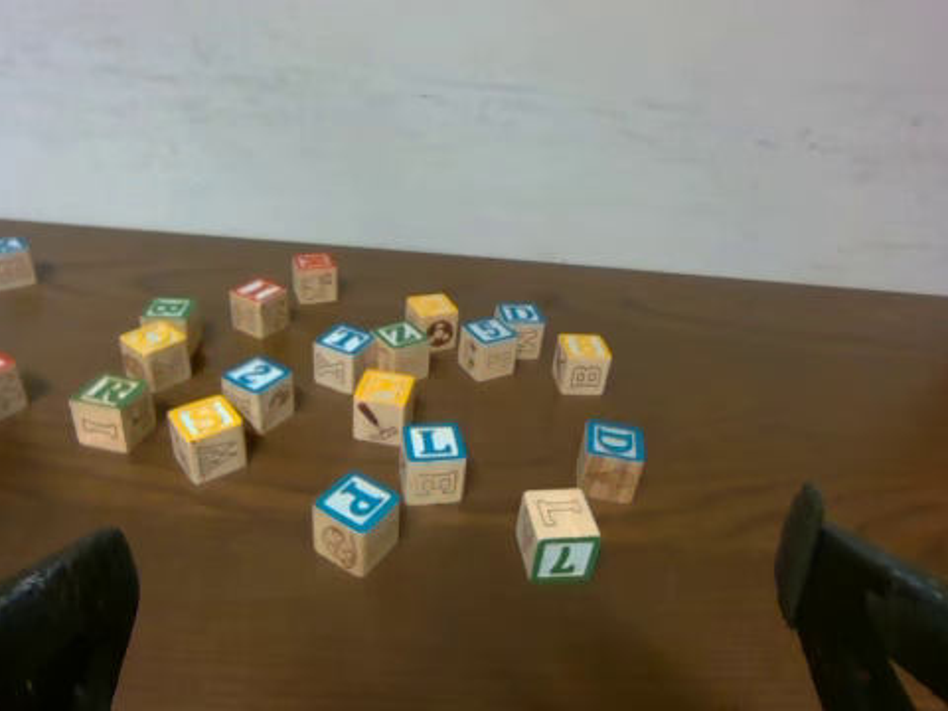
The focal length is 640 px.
With the camera looking straight north, which compass direction, east or west, leads from the block at (360, 504) toward the yellow-faced cube at (206, 423)? west
Wiping the photo from its left edge toward its right edge, which gets reached sooner, the block at (360, 504) or the yellow-faced cube at (206, 423)? the yellow-faced cube
